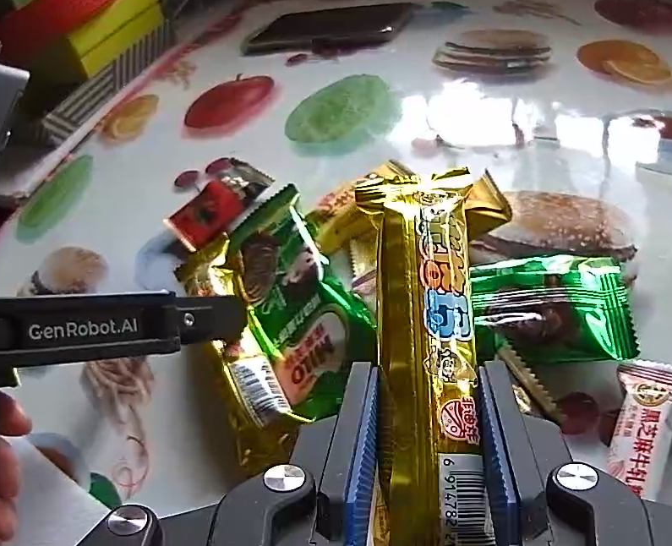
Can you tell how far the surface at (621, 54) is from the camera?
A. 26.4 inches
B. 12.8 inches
B. 12.8 inches
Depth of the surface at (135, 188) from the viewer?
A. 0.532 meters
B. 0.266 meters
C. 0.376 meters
C. 0.376 meters
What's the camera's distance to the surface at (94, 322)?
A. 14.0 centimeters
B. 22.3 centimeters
A. 14.0 centimeters
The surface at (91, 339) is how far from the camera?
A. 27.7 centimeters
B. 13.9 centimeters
B. 13.9 centimeters
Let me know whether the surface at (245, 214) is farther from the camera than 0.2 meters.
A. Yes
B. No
A. Yes
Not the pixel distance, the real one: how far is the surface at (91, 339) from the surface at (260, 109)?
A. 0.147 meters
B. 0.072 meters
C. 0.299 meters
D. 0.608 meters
C. 0.299 meters
